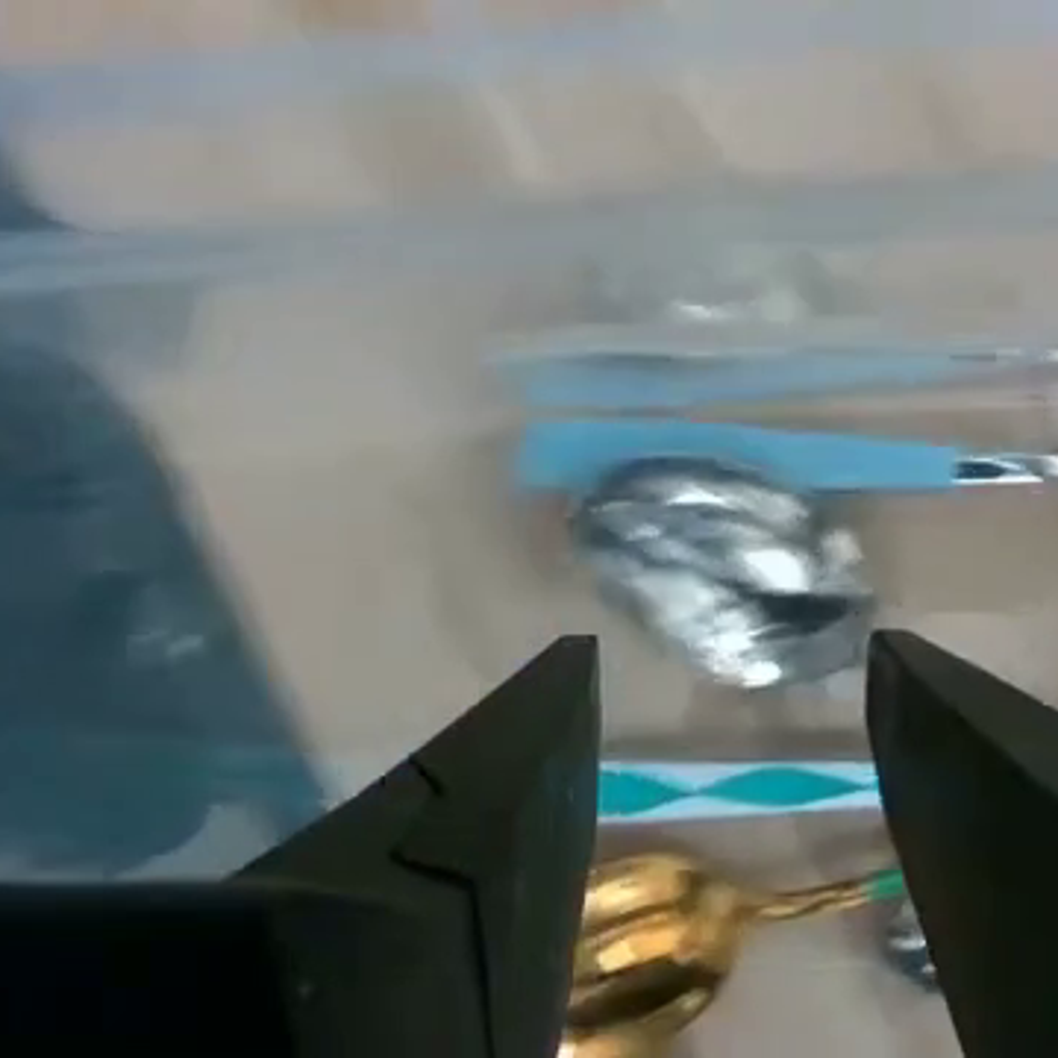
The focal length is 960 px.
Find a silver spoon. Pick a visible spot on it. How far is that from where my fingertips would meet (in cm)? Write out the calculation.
Where the fingertips would meet: pixel (758, 688), depth ≈ 10.9 cm
Silver spoon: pixel (721, 556), depth ≈ 21.4 cm
Ahead = object depth − fingertip depth = 21.4 − 10.9 = 10.5 cm
Right of the fingertips ≈ 0.2 cm
Down from the fingertips ≈ -1.2 cm
Straight-line distance = √(ahead² + right² + down²) = √(10.5² + 0.2² + (-1.2)²) = 10.6 cm
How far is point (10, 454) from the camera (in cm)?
24.1
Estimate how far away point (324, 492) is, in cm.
23.4
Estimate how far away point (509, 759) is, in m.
0.075
